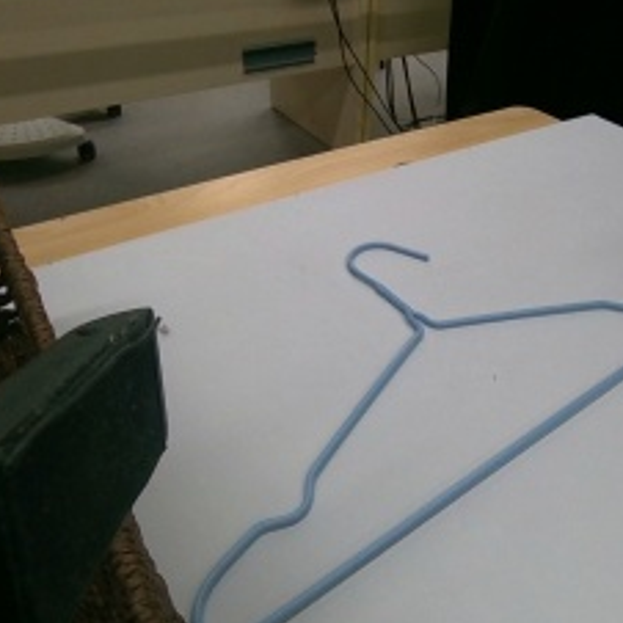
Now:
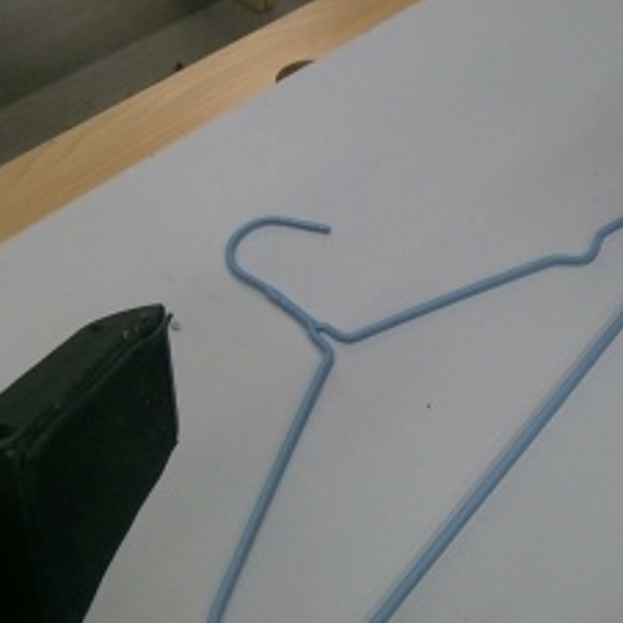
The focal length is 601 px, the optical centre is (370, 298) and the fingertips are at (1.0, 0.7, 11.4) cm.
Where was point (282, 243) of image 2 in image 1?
[390, 260]
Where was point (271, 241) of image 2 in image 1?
[382, 257]
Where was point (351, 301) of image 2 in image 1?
[441, 303]
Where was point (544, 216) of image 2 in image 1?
[598, 277]
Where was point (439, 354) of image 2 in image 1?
[507, 347]
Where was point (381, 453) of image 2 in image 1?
[454, 400]
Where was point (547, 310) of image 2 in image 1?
[595, 335]
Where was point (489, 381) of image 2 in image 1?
[544, 371]
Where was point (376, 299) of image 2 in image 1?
[461, 305]
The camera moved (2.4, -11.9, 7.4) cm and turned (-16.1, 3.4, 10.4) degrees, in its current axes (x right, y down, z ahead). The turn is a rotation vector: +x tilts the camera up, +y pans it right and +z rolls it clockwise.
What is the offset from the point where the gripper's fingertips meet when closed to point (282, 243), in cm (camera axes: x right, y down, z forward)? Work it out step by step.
Same point in image 1: (390, 260)
Lens distortion: small
Without the rotation = (390, 260) rotated by (16.1, -3.4, -10.4) degrees = (331, 84)
Parallax in y = 84 - 243 = -159 px
Pixels from centre = 84 - 298 = -214 px
Depth = (focal length * move down - pixels from centre * move ahead) / parallax = (601 * (-11.9) - (-214) * 7.4) / (-159) = (-7151.9 - (-1583.6)) / (-159) = -5568.3 / (-159) = 35.0 cm
Right of the camera = (x - centre x) * depth / focal length = (282 - 370) * 35.0 / 601 = -5.1 cm
Down from the camera = (y - centre y) * depth / focal length = (243 - 298) * 35.0 / 601 = -3.2 cm
From the fingertips = (right, down, depth) - fingertips = (-5.1, -3.2, 35.0) - (1.0, 0.7, 11.4) = (-6.1, -3.9, 23.6) cm
Between the fingers? no
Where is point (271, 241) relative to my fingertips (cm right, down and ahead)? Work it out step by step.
Same point in image 1: (382, 257)
Lens distortion: small
Without the rotation = (382, 257) rotated by (16.1, -3.4, -10.4) degrees = (322, 82)
Parallax in y = 82 - 241 = -159 px
Pixels from centre = 82 - 298 = -216 px
Depth = (focal length * move down - pixels from centre * move ahead) / parallax = (601 * (-11.9) - (-216) * 7.4) / (-159) = (-7151.9 - (-1598.4)) / (-159) = -5553.5 / (-159) = 34.9 cm
Right of the camera = (x - centre x) * depth / focal length = (271 - 370) * 34.9 / 601 = -5.7 cm
Down from the camera = (y - centre y) * depth / focal length = (241 - 298) * 34.9 / 601 = -3.3 cm
From the fingertips = (right, down, depth) - fingertips = (-5.7, -3.3, 34.9) - (1.0, 0.7, 11.4) = (-6.7, -4.0, 23.5) cm
Between the fingers? no
